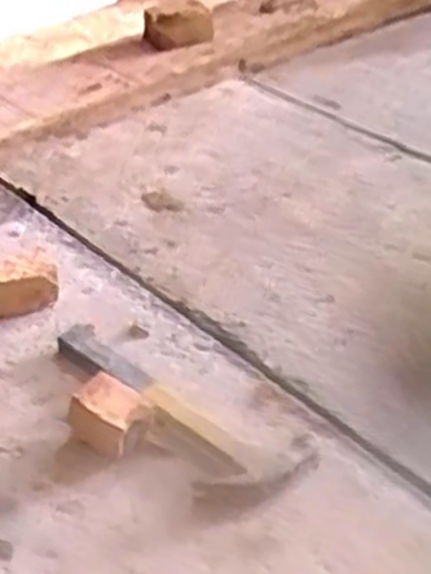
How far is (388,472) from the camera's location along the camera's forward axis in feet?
3.038

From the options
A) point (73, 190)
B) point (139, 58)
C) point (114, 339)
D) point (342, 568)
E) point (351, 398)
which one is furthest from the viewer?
point (139, 58)

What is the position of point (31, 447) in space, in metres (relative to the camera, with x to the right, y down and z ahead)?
(-0.191, 0.167, 0.956)

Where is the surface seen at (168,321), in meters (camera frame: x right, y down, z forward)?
(-0.057, 0.042, 1.141)

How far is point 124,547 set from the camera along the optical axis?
0.835 metres

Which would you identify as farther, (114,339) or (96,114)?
(96,114)

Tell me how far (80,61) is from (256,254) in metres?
0.732

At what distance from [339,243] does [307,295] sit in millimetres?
133

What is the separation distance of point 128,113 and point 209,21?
27.7 cm

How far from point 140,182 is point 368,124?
1.299ft

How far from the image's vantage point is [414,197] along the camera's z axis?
1.357 m

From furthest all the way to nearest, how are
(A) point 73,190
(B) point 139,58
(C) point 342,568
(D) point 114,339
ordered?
(B) point 139,58, (A) point 73,190, (D) point 114,339, (C) point 342,568

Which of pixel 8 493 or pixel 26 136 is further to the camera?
pixel 26 136

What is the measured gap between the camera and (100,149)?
1.562m

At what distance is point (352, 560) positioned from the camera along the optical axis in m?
0.828

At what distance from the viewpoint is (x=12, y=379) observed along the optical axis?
3.455ft

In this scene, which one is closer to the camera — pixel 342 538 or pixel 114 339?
pixel 342 538

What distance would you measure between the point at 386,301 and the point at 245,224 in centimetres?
27.5

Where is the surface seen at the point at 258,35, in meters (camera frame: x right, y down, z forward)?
(0.079, -0.470, 1.868)

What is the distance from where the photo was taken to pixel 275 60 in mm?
1731

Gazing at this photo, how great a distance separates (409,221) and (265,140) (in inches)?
13.19

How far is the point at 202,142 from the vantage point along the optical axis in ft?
4.938

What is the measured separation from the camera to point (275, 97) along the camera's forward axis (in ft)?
5.441
